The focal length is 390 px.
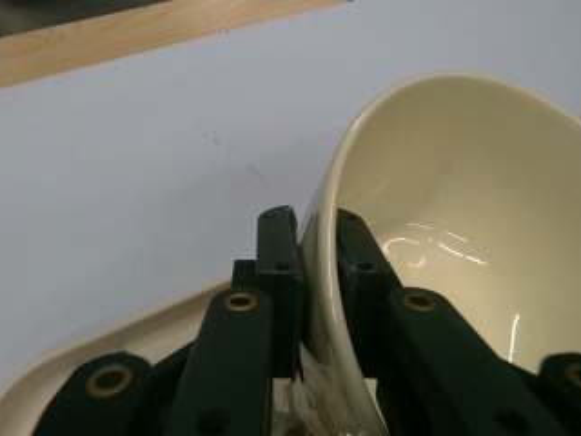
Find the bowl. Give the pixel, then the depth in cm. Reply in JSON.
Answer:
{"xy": [502, 226], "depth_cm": 13.8}

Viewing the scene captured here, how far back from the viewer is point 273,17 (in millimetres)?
326

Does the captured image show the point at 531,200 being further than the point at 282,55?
No

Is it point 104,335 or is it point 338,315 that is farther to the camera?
point 104,335

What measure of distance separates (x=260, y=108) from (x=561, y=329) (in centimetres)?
17.7

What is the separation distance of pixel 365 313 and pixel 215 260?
4.35 inches

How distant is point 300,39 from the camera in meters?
0.275

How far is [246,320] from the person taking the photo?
6.4 centimetres

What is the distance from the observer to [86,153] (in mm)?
200

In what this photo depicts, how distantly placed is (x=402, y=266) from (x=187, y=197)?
0.342 feet

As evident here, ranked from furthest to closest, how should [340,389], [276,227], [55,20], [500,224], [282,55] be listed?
[55,20], [282,55], [500,224], [276,227], [340,389]

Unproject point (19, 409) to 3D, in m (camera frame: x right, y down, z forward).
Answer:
(-0.092, 0.065, 0.126)

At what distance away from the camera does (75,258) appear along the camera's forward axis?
16.7 centimetres

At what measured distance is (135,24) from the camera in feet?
1.001

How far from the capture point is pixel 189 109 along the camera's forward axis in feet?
0.741

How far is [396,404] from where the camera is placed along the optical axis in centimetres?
6.4

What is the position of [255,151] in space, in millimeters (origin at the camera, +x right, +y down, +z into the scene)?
(-19, -36, 212)
